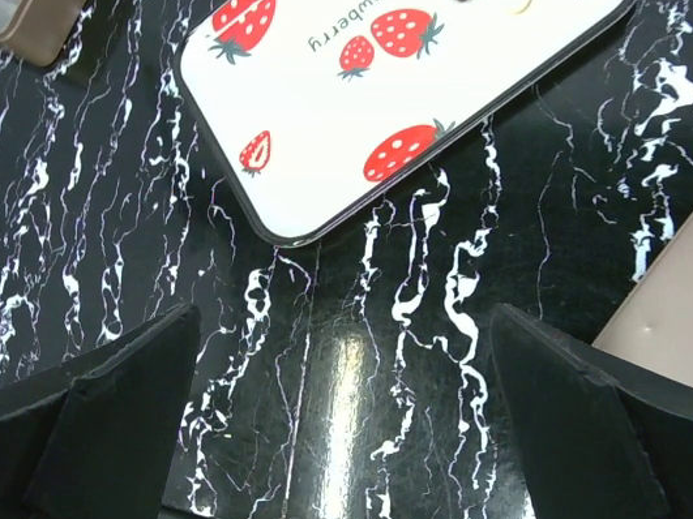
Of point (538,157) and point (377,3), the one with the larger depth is point (377,3).
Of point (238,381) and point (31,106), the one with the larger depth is point (31,106).
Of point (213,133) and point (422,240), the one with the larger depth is point (213,133).
